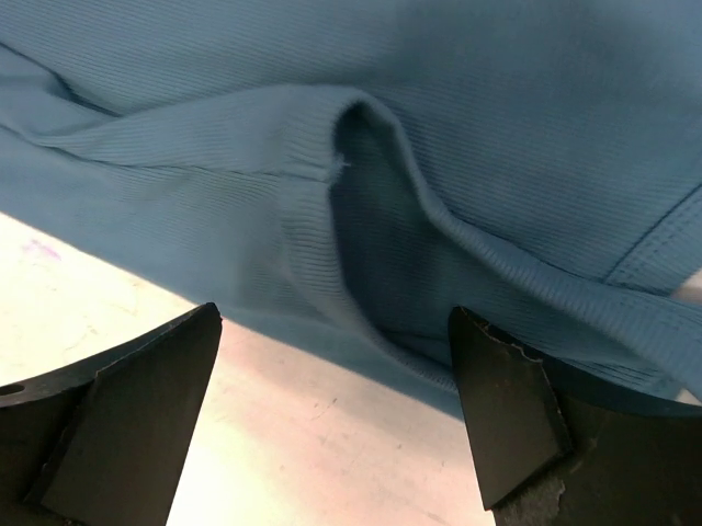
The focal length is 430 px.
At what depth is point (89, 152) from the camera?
0.168m

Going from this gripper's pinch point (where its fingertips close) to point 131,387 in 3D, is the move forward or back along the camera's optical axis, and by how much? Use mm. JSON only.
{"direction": "back", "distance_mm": 59}

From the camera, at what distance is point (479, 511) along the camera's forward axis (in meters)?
0.186

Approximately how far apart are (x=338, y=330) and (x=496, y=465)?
78mm

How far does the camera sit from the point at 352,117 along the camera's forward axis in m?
0.139

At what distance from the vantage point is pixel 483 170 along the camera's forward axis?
0.135 metres

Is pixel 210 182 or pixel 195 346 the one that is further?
pixel 210 182

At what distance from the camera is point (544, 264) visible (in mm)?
134

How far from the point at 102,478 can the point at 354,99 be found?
11.3 centimetres

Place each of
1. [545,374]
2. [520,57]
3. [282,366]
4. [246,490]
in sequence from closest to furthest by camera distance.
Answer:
[545,374] → [520,57] → [282,366] → [246,490]

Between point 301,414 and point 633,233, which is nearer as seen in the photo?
point 633,233

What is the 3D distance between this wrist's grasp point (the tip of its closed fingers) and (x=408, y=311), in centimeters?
2.9

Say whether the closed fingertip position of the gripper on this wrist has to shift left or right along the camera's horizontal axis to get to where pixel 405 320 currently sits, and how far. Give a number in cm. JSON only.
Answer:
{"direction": "right", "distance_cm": 2.6}

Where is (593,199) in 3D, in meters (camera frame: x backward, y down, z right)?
(-0.128, -0.021, 0.073)

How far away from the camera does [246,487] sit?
0.233m

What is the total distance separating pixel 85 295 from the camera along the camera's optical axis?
219 mm

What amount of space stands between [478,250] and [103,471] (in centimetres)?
11.2

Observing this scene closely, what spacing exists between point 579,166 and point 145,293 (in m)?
0.188

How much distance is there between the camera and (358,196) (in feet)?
0.490

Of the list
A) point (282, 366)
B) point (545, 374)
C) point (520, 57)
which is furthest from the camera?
point (282, 366)

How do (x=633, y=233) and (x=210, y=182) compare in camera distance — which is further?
(x=210, y=182)

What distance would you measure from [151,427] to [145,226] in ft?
0.337

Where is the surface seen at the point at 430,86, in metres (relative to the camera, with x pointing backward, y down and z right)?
(-0.131, -0.056, 0.024)

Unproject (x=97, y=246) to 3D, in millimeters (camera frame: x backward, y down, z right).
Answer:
(-196, -11, -117)

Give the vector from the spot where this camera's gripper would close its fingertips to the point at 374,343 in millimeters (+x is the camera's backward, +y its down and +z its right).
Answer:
(-4, 10, 15)

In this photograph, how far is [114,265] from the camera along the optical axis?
0.200 metres

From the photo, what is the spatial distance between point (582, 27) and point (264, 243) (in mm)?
118
